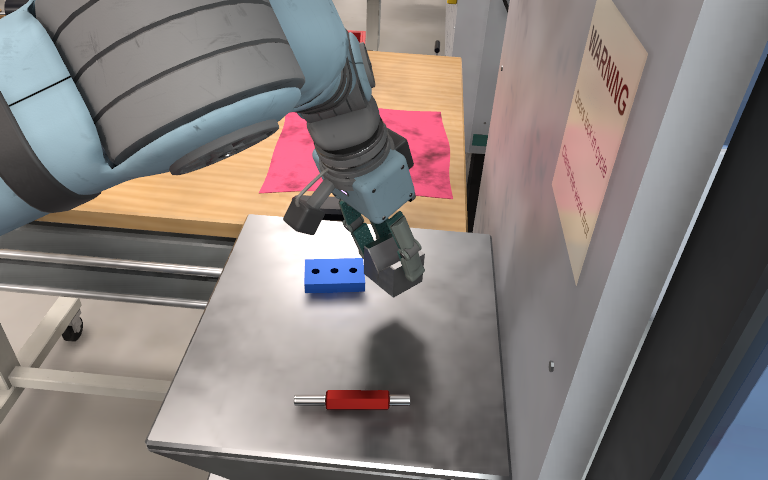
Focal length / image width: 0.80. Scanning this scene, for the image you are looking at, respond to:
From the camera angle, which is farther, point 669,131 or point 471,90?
point 471,90

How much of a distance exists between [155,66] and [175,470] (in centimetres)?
161.1

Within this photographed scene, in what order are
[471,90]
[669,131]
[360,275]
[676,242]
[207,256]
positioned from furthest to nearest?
[471,90] > [207,256] > [360,275] > [676,242] > [669,131]

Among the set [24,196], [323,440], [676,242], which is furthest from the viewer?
[323,440]

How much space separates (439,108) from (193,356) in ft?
2.26

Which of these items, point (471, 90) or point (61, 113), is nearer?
point (61, 113)

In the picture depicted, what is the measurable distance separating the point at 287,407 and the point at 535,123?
35.6cm

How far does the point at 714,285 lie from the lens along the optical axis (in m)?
0.29

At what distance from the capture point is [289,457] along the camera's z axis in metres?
0.55

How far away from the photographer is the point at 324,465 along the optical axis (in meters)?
0.55

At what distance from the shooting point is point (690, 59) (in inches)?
10.15

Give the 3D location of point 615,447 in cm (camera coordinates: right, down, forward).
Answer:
(14.9, 13.4, 39.9)

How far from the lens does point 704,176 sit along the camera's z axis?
290 millimetres

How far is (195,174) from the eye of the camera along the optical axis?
0.93 metres

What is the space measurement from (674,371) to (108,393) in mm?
1586

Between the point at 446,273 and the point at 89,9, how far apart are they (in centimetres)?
58.1

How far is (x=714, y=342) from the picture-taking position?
28.4 cm

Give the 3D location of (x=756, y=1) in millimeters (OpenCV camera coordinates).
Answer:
(145, -93, 242)

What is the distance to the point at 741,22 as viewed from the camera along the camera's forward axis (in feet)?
0.81

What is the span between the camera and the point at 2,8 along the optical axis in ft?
14.26

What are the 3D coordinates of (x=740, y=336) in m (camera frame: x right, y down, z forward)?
(0.154, 0.042, 0.268)

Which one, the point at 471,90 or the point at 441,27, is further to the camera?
the point at 441,27

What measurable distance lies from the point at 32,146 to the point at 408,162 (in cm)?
38.6
